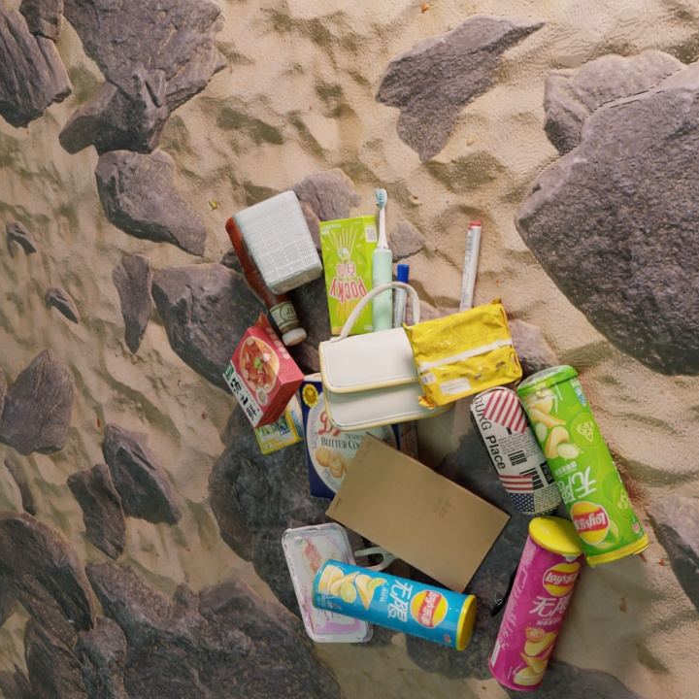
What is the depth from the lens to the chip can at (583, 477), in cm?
99.4
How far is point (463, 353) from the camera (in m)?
1.039
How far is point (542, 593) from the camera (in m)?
1.032
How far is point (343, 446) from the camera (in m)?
1.213
